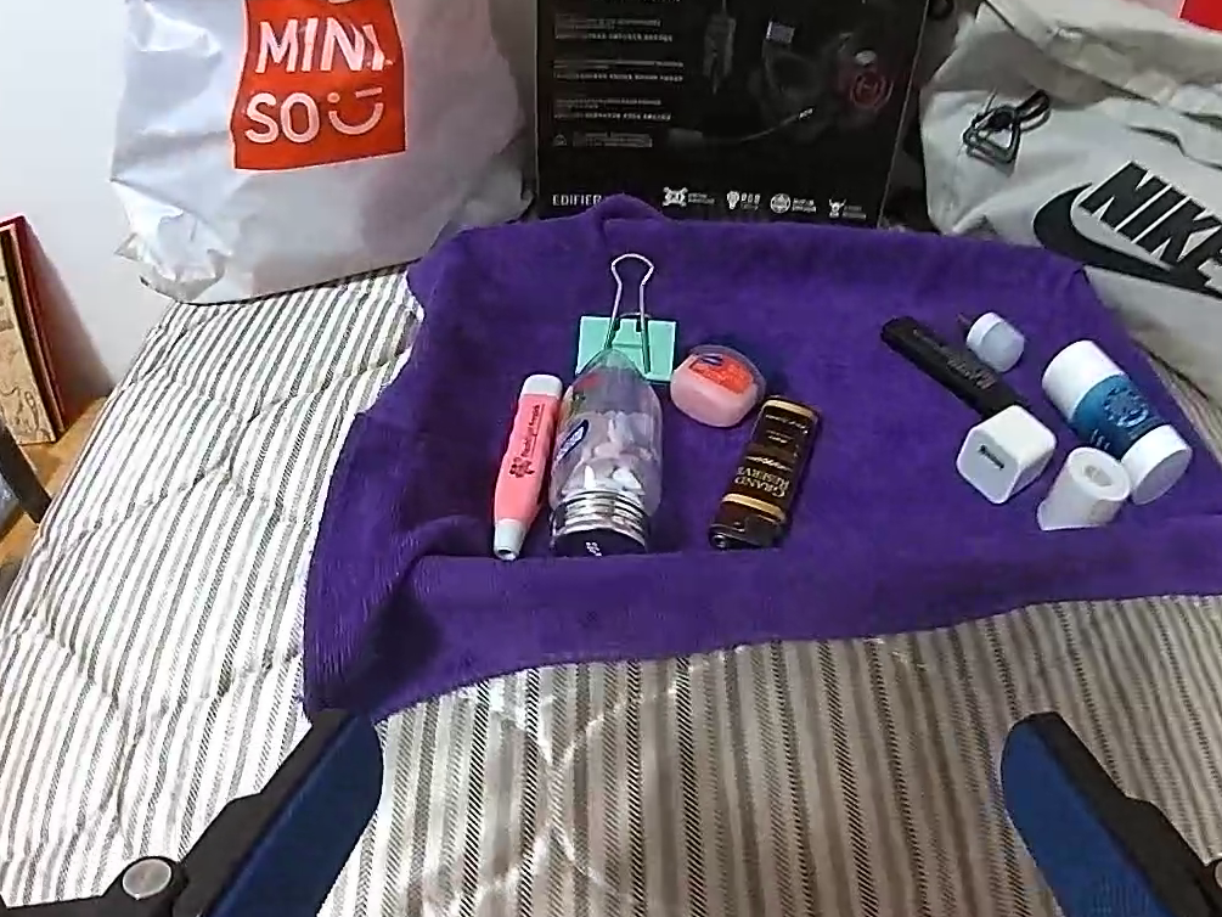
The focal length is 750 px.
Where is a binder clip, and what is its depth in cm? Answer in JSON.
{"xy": [628, 343], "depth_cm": 31.2}
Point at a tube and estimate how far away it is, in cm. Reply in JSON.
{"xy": [1118, 416], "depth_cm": 28.7}
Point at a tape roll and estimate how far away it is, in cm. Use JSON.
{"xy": [1083, 489], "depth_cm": 25.5}
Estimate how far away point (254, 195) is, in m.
0.30
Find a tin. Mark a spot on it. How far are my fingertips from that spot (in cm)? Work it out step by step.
Where the fingertips would meet: at (691, 698), depth ≈ 13.1 cm
Tin: at (719, 386), depth ≈ 29.1 cm
Ahead = object depth - fingertip depth = 29.1 - 13.1 = 16.0 cm
Right of the fingertips ≈ 1.0 cm
Down from the fingertips ≈ -8.1 cm
Distance = √(ahead² + right² + down²) = √(16.0² + 1.0² + (-8.1)²) = 18.0 cm
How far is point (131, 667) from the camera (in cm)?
21.0
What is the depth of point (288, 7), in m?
0.23
